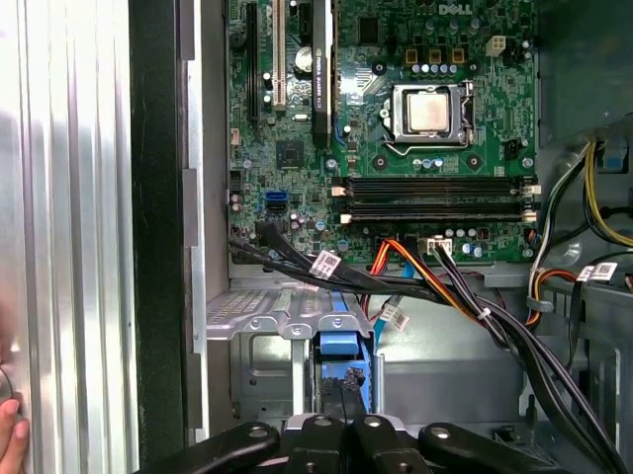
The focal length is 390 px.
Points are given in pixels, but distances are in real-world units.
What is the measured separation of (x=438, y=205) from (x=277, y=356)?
18.0cm

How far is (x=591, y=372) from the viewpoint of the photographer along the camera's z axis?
31.4 centimetres

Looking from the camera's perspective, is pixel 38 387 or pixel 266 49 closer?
pixel 266 49

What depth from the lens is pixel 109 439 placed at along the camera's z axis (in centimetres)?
33.5

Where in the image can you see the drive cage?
[259,313]

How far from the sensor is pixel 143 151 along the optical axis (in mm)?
153

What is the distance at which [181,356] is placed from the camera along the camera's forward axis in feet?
0.512

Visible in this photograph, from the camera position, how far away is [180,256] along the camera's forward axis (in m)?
0.155

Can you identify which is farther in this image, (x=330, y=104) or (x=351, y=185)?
(x=351, y=185)

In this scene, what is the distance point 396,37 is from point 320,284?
20.6cm

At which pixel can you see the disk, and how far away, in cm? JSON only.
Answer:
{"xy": [347, 346], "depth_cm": 16.9}

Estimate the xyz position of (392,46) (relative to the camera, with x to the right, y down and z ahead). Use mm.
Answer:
(60, -153, 306)

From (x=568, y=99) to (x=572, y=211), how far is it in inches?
3.60

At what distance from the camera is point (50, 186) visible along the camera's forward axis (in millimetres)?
329

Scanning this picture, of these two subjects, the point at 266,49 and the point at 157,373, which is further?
the point at 266,49

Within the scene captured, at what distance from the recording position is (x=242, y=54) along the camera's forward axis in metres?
0.305

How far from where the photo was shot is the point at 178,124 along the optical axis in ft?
0.506

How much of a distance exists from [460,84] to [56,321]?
1.272ft

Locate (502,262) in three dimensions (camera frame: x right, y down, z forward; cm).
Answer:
(15.2, 1.7, 31.7)
